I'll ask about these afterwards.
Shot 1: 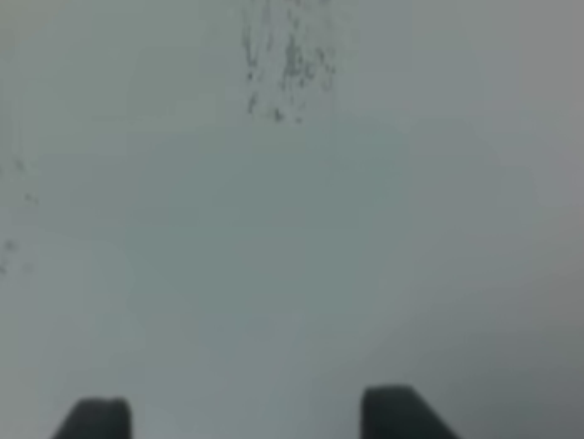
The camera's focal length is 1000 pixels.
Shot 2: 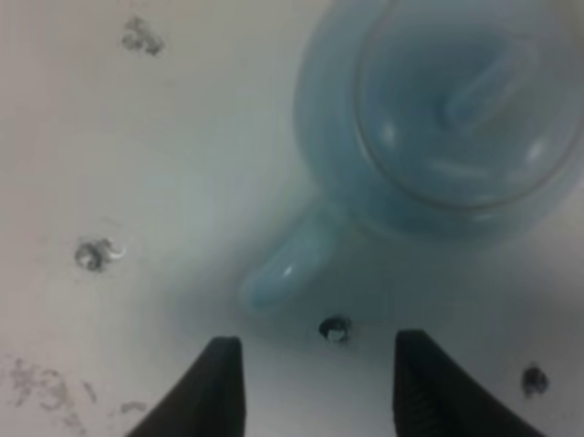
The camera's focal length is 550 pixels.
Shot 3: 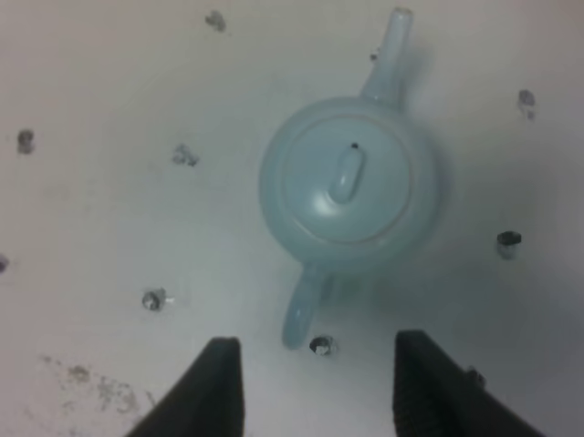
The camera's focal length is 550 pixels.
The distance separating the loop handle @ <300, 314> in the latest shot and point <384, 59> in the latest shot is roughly 13.2 centimetres.
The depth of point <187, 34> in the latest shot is 28.1 centimetres.
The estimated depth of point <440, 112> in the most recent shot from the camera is 26.9 centimetres.
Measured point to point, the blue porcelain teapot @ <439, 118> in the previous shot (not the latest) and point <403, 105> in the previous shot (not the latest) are 1.2 centimetres apart.
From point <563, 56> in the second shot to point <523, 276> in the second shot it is 7.4 centimetres.
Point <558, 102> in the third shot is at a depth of 26.5 centimetres.
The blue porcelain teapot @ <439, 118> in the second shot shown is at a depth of 18.0 centimetres.
